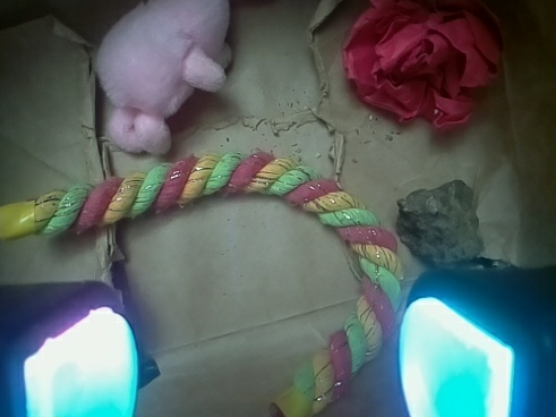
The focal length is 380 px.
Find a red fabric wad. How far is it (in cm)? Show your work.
Location: (425, 56)
Edges: (348, 38), (497, 70)
Size in pixels = √((497 - 348)² + (70 - 38)²) = 152 px
True size ≈ 5.8 cm
Depth = focal length · true size / size in pixels = 380 · 5.8 / 152 = 14.5 cm
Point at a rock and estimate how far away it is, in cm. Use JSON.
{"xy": [442, 223], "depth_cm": 14.6}
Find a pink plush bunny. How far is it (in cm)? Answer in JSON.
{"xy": [162, 51], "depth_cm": 13.9}
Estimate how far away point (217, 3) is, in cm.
14.9
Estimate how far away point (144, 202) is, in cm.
15.2
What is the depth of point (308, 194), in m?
0.160
